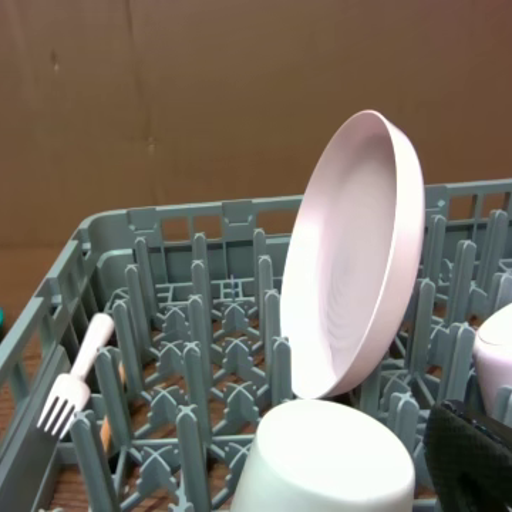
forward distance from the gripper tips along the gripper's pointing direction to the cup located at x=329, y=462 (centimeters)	4.2
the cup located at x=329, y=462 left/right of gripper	right
